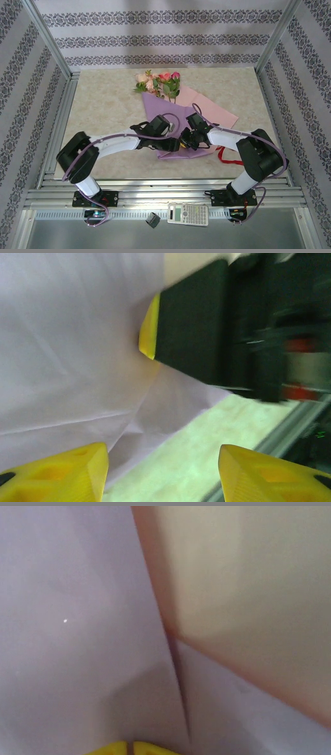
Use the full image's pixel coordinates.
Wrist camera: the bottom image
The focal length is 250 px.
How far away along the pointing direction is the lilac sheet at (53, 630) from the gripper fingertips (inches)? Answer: 0.8 inches.
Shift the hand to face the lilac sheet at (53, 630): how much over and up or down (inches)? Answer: Left by 1.1 inches / up by 1.6 inches.
